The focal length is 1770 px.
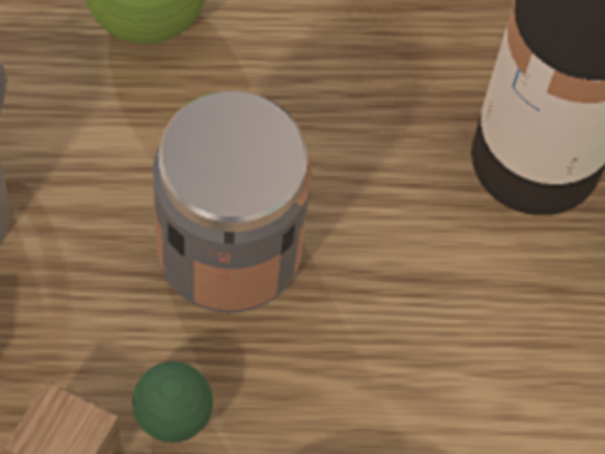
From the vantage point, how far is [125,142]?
1.01 meters

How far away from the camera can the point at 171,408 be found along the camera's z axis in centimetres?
90.3

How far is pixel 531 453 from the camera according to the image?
0.95 metres

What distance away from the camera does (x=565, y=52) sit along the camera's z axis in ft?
2.82

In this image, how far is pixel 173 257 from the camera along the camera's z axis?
3.057 feet

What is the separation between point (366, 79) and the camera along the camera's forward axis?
3.416ft

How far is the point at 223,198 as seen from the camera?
874 millimetres
